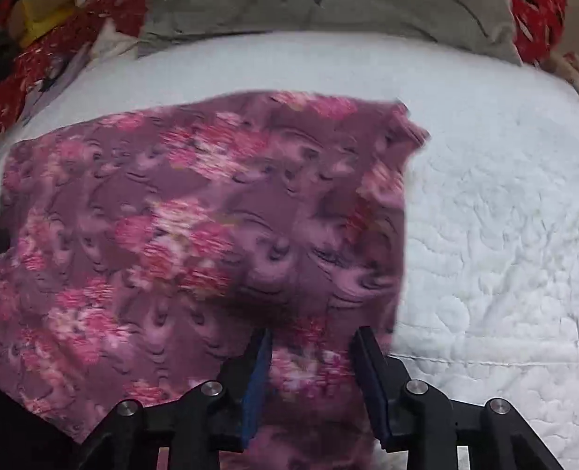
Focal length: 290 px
(1) Determine the distance from point (235,34) to point (146,152). (Unit: millimeters) Just the number.
Solution: 310
(2) I want to know how far point (235,34) is from the camera. (Unit: millimeters) Just the number.
Solution: 360
(3) Which object has the greater depth, point (429,456) or point (346,138)?
Solution: point (346,138)
(4) I'd like to know the distance between point (447,253) and point (332,252). (Unit: millimeters) Just the number.
Solution: 73
(5) Between point (456,91) and point (447,253), which is nearer the lens?
Solution: point (447,253)
(6) Let me know the depth of point (332,252). (Unit: millimeters) Just the number.
Solution: 138
